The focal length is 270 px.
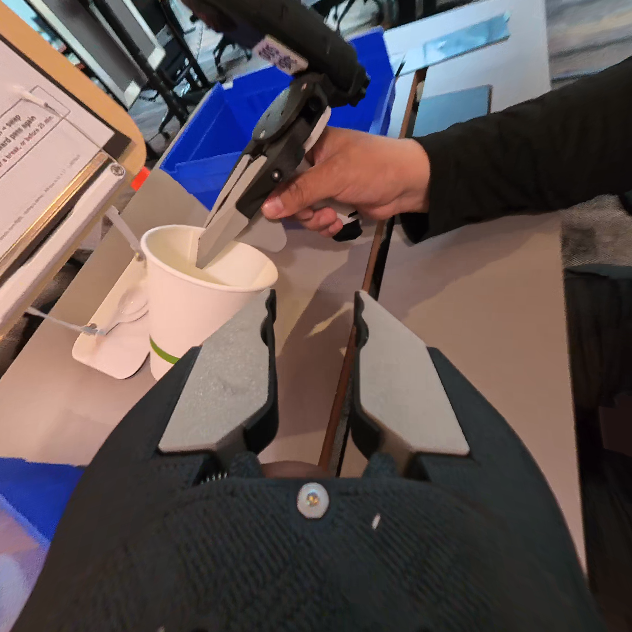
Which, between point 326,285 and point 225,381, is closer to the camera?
point 225,381

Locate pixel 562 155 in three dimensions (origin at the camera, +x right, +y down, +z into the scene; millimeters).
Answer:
(202, -132, 218)

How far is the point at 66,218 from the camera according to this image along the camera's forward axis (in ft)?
0.903

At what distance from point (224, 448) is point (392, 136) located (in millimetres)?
474

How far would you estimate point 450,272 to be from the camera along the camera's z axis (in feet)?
0.898

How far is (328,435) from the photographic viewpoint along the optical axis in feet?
0.790

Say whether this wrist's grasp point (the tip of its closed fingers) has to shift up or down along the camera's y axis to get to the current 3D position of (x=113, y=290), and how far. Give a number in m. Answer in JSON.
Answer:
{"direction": "up", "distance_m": 0.028}

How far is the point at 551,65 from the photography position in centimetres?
142.3

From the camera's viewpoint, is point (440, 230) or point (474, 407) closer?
point (474, 407)

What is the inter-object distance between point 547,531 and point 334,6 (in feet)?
8.290

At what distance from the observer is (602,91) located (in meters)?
0.199

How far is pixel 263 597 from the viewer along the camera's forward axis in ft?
0.129

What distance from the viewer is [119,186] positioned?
306mm

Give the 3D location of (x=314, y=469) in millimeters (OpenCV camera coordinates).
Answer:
(-1, 133, 230)

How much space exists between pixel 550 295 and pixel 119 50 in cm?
96.7

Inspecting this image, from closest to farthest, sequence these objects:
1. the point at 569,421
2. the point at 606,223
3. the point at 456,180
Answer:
1. the point at 569,421
2. the point at 456,180
3. the point at 606,223

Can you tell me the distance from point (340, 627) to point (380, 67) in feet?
1.730

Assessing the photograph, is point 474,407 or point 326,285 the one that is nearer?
point 474,407

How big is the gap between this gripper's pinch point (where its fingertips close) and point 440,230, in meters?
0.185

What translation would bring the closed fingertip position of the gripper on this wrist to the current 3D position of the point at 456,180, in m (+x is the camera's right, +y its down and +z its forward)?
(0.125, -0.105, 0.083)

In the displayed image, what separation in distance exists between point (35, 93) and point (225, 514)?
0.421m

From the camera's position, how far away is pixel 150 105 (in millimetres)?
3341

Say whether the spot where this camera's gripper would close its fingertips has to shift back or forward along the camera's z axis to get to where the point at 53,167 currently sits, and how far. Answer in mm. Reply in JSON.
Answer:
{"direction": "forward", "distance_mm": 116}

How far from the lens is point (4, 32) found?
0.247 meters

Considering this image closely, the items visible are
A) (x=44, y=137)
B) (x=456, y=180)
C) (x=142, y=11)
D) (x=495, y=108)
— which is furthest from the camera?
(x=142, y=11)

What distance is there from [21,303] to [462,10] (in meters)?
0.816

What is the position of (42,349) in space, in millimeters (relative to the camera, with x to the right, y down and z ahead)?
(-463, 57, 449)
